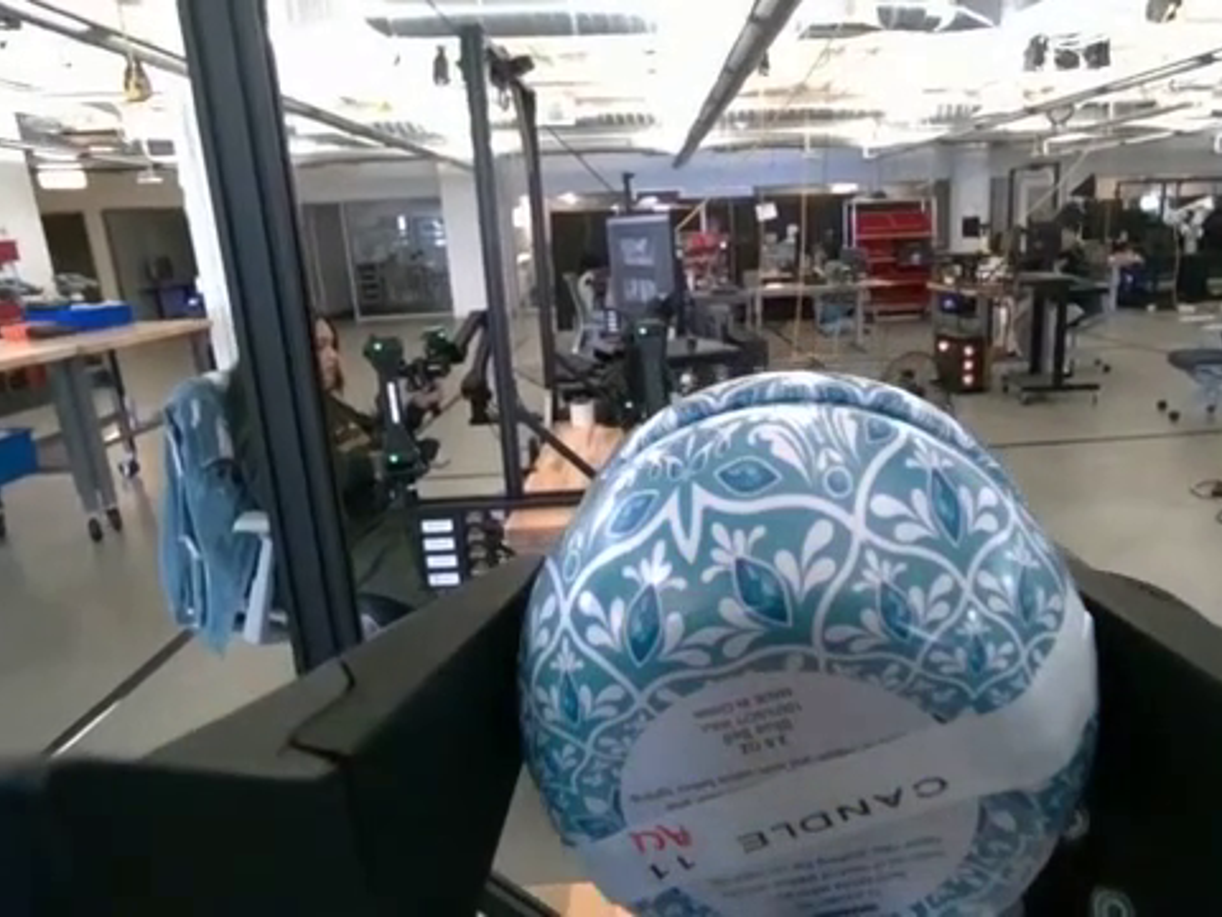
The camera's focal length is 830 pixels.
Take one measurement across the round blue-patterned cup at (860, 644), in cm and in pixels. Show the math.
True size: about 5.8 cm
Endpoints: (525, 644), (1090, 644)
Apparent size = 1090 - 525 = 565 px
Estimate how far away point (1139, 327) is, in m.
6.37
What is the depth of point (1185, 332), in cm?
615.5
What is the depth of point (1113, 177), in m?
5.94
